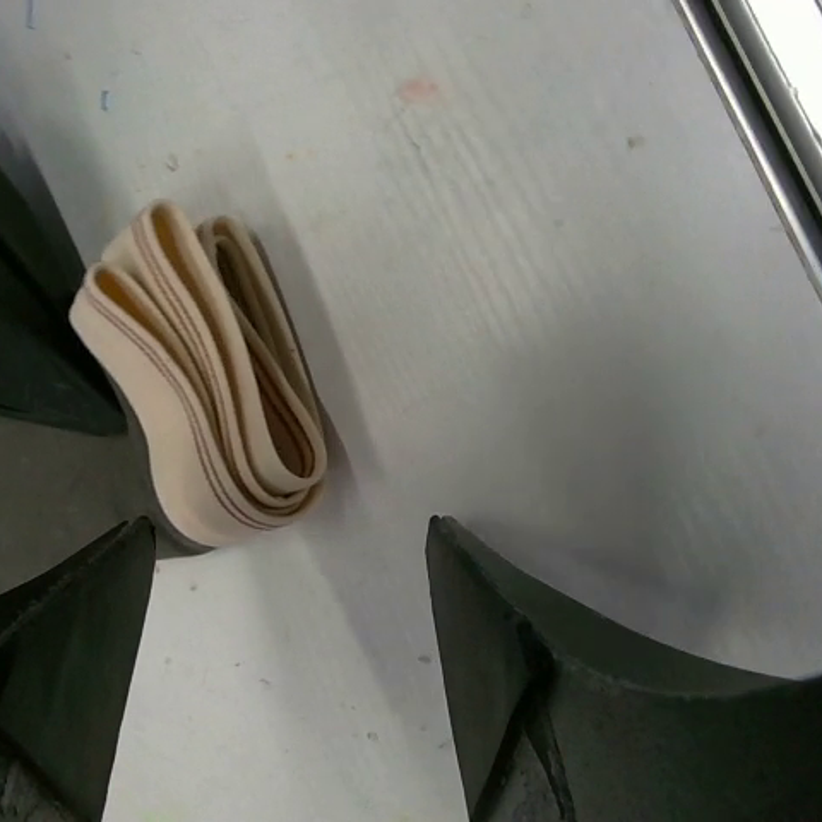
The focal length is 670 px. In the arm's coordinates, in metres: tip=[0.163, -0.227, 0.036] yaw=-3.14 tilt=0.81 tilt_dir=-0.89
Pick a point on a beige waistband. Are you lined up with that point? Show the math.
Beige waistband: at (180, 315)
Where the gripper would land if it went straight down: (357, 490)
Error right in the image ≈ -0.029 m
Error up in the image ≈ 0.045 m
Image right, in the arm's axes = (cos(yaw), sin(yaw)) = (cos(-3.14), sin(-3.14)) = (-1.000, -0.002)
Image up, in the arm's axes = (-sin(yaw), cos(yaw)) = (0.002, -1.000)
Move = error right * image right + error up * image up = -0.029 * (-1.000, -0.002) + 0.045 * (0.002, -1.000) = (0.029, -0.045) m
Goal = tip + move = (0.163, -0.227) + (0.029, -0.045) = (0.192, -0.272) m
Length of the move = sqrt(0.029^2 + (-0.045)^2) = 0.054 m
Lined up (within 0.02 m)? 0.054 >= 0.02, so no
